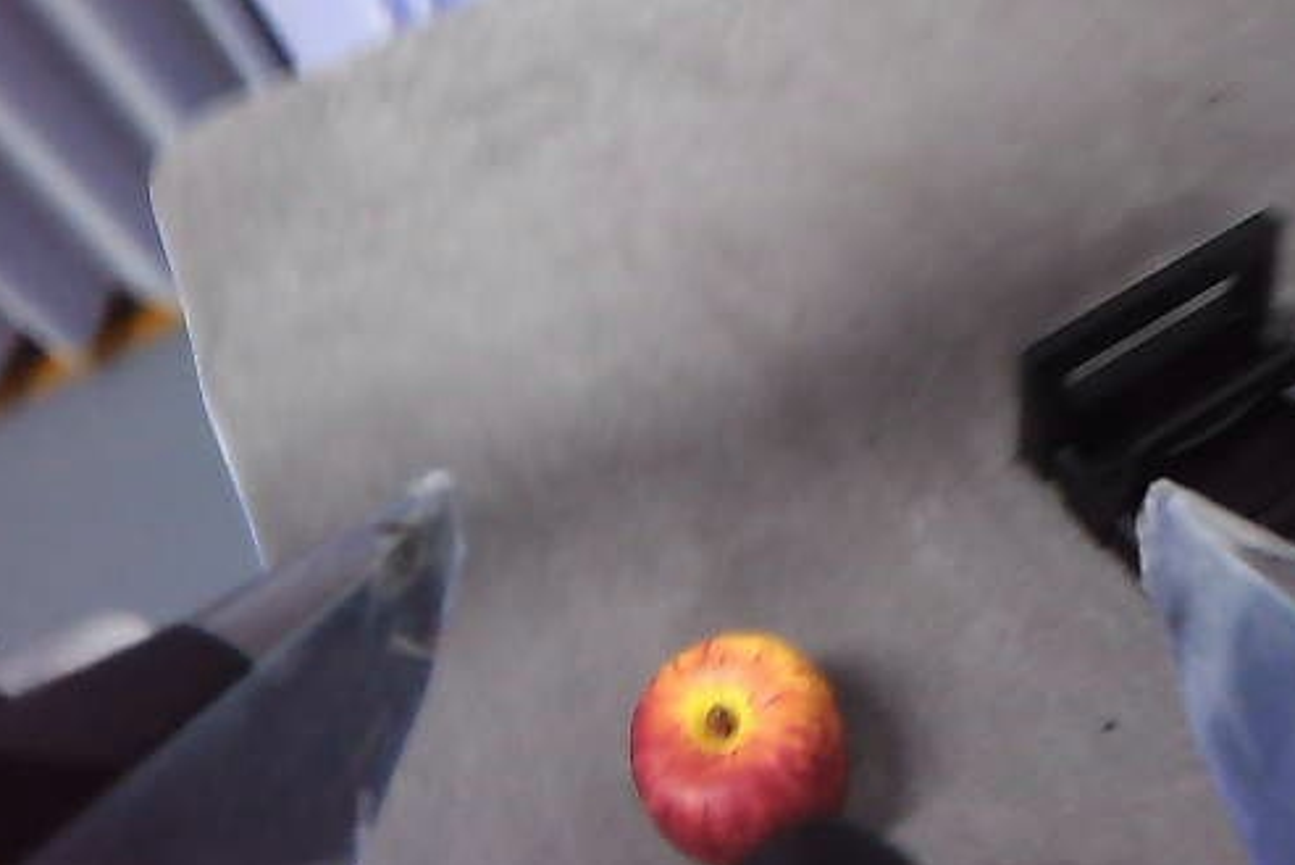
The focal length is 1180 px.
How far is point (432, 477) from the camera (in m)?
0.52
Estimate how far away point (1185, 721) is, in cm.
41.7
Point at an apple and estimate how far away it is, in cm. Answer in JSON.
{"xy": [736, 740], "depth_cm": 37.1}
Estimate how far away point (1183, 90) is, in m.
0.60
